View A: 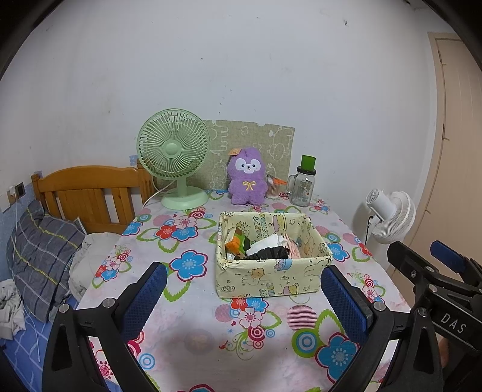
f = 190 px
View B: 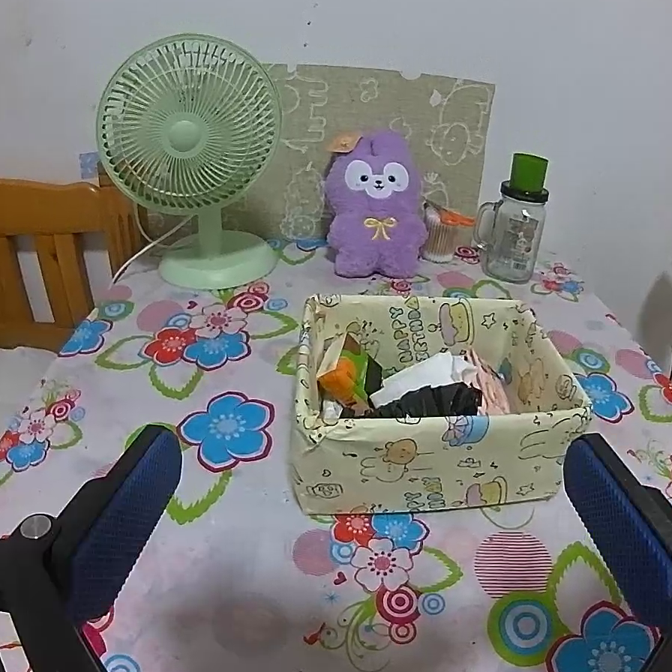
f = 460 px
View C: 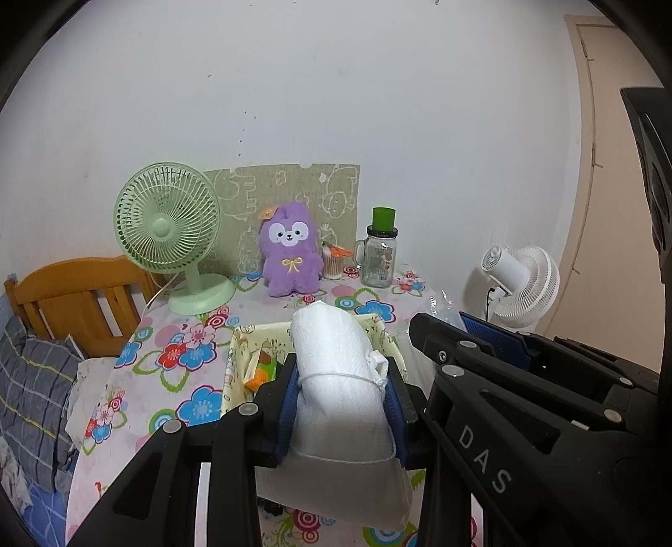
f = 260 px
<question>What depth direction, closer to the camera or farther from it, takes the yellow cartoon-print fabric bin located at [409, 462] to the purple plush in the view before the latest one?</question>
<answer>Farther.</answer>
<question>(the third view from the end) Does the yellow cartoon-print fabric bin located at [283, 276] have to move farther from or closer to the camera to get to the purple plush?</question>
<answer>Farther.</answer>
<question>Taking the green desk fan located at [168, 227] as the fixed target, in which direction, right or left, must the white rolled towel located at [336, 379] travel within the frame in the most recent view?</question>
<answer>Left.</answer>
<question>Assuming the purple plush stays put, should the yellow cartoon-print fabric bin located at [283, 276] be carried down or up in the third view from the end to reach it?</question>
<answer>Up.</answer>
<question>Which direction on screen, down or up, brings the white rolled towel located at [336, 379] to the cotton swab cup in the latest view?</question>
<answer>Up.</answer>
